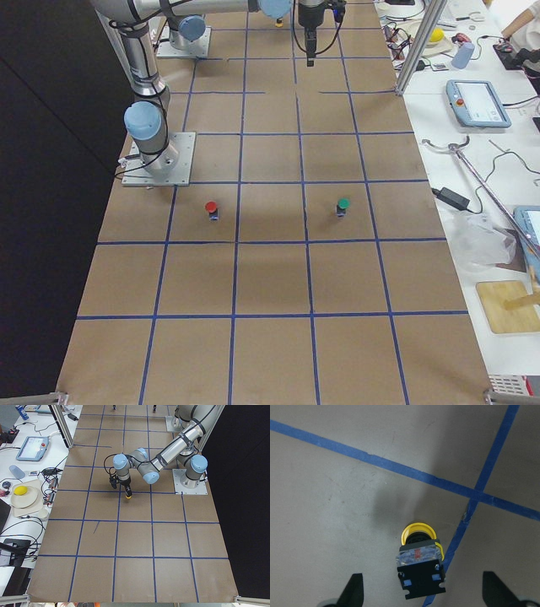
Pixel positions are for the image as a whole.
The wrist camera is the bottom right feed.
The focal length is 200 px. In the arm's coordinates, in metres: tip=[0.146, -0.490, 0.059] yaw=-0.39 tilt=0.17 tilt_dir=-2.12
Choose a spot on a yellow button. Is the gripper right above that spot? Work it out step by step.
Yellow button: at (420, 562)
Spot straight below the gripper: (421, 576)
Offset right in the picture ≈ -0.001 m
Offset up in the picture ≈ 0.019 m
Picture right, in the arm's axes = (cos(yaw), sin(yaw)) = (cos(-0.39), sin(-0.39)) = (0.925, -0.380)
Picture up, in the arm's axes = (-sin(yaw), cos(yaw)) = (0.380, 0.925)
Move = offset right × picture right + offset up × picture up = -0.001 × (0.925, -0.380) + 0.019 × (0.380, 0.925) = (0.006, 0.018) m
Goal = tip + move = (0.146, -0.490) + (0.006, 0.018) = (0.152, -0.472) m
Distance to move = √(0.006² + 0.018²) = 0.019 m
Lined up (within 0.02 m)? 0.019 < 0.02, so yes
